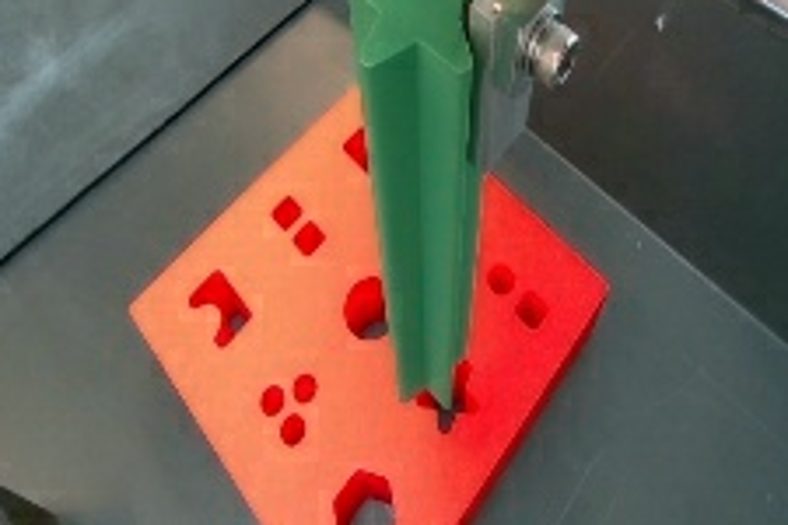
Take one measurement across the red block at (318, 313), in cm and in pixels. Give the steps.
Real span ≈ 23.0 cm
Edge pixels: (221, 216), (488, 483)
Span in pixels = √((488 − 221)² + (483 − 216)²) = 378 px
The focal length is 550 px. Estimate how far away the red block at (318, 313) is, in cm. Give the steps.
Distance from the camera = focal length × real span / span in pixels = 550 × 23.0 / 378 = 33.5 cm
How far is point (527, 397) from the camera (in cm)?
33.2
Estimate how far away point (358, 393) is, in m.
0.335
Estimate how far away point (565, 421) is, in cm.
37.3
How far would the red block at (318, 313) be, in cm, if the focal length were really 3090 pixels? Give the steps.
Distance from the camera = focal length × real span / span in pixels = 3090 × 23.0 / 378 = 188.0 cm
